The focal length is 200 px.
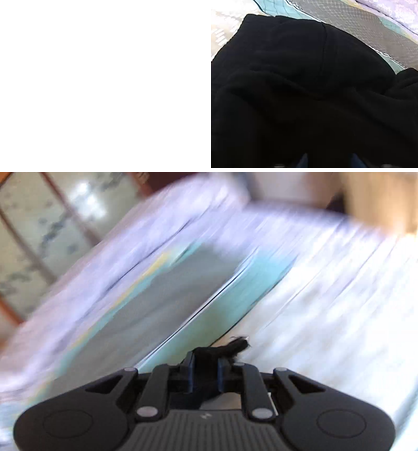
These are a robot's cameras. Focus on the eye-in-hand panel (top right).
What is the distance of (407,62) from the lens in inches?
17.17

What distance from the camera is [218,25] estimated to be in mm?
235

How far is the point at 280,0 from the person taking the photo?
0.373 m

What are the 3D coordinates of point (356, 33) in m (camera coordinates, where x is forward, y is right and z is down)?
(0.417, 0.087, -0.110)

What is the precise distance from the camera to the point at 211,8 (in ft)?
0.838

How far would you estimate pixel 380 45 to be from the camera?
1.408ft

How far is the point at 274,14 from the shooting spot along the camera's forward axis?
0.320 meters

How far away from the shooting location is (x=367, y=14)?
549 millimetres

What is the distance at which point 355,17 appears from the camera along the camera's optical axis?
49.9 centimetres

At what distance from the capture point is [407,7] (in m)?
0.795

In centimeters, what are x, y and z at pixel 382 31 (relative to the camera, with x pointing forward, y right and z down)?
(51.8, 18.2, -14.9)
